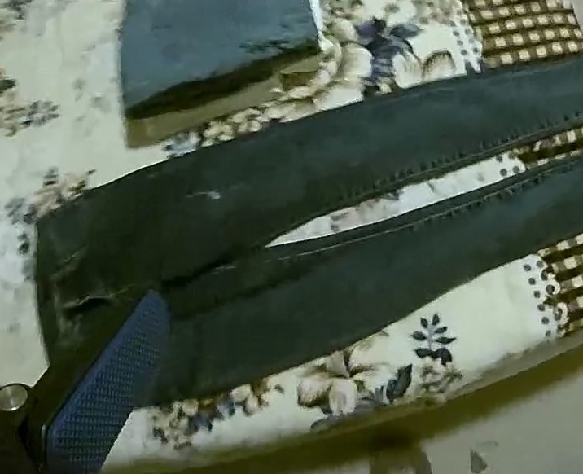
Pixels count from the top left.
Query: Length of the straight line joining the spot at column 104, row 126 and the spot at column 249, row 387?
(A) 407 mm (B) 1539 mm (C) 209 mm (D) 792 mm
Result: A
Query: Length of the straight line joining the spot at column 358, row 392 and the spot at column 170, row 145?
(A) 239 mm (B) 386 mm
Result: B
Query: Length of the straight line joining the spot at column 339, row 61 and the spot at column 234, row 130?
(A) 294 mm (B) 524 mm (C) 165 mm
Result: C
